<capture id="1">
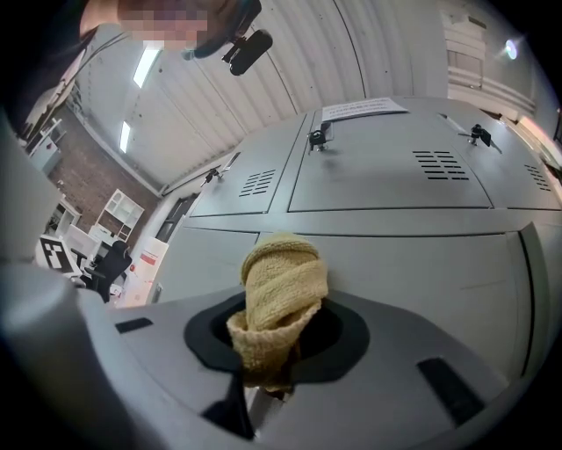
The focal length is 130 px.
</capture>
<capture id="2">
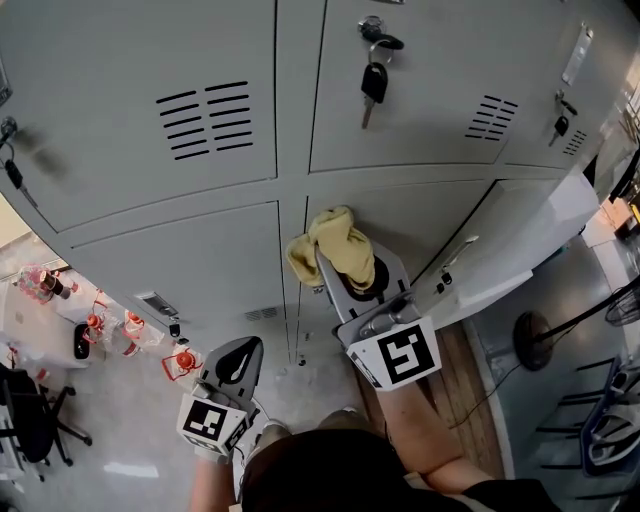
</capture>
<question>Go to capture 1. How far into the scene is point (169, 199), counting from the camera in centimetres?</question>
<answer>Roughly 276.3 cm</answer>
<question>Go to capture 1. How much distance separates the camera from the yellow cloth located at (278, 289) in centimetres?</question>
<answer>Roughly 7.0 cm</answer>
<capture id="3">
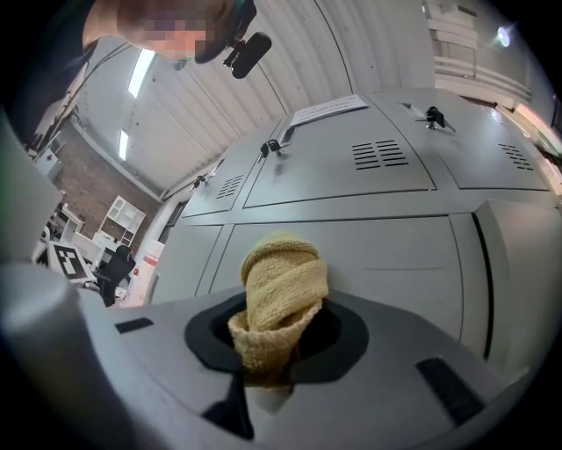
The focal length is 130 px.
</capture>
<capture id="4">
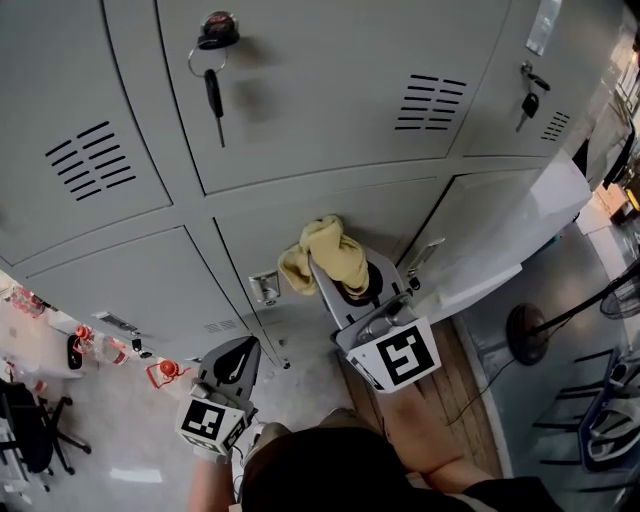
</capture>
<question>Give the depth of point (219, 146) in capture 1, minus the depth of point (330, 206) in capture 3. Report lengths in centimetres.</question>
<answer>163.1 cm</answer>
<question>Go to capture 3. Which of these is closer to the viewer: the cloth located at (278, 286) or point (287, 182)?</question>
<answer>The cloth located at (278, 286)</answer>
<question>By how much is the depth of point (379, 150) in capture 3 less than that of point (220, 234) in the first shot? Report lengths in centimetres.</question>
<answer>6.2 cm</answer>
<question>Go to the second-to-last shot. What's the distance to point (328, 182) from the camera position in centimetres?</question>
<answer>Roughly 16.0 cm</answer>
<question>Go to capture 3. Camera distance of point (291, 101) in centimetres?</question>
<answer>Roughly 110.4 cm</answer>
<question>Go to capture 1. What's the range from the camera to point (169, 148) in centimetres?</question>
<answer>Roughly 190.5 cm</answer>
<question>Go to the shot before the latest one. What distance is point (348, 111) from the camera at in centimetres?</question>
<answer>Roughly 24.2 cm</answer>
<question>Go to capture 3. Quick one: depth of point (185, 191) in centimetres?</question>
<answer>Roughly 260.0 cm</answer>
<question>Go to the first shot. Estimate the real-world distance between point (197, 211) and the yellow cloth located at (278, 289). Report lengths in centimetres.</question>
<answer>Roughly 32.7 cm</answer>
